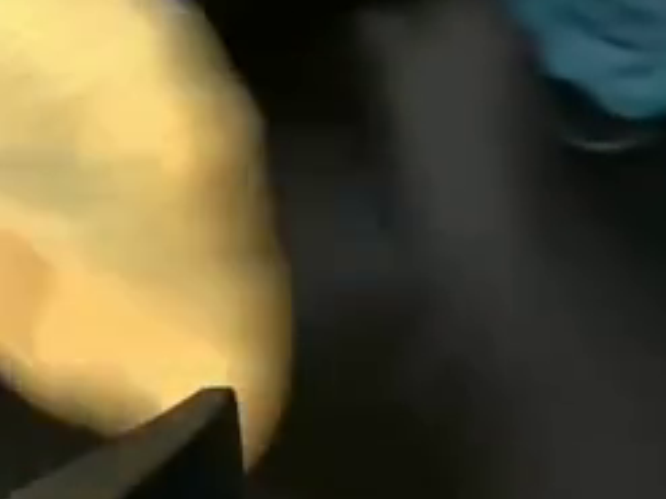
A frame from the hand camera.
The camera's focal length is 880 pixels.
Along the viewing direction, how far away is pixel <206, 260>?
That's 20.9 cm.
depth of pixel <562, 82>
About 37.8 cm from the camera.
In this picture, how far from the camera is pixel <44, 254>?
Close to 22.7 cm.
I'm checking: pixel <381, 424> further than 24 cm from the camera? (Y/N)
Y
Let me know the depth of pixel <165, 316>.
Around 21.7 cm.
